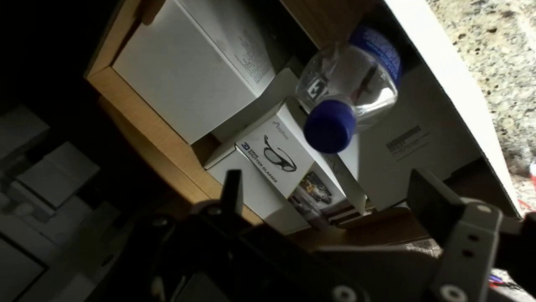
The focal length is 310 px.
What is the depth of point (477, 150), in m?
0.341
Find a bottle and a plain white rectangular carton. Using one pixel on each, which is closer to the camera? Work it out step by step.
Bottle: at (346, 93), depth ~ 20.5 cm
Plain white rectangular carton: at (199, 61), depth ~ 34.1 cm
Compare the depths: 20.5 < 34.1
Answer: bottle
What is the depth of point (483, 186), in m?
0.323
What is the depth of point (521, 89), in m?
0.446
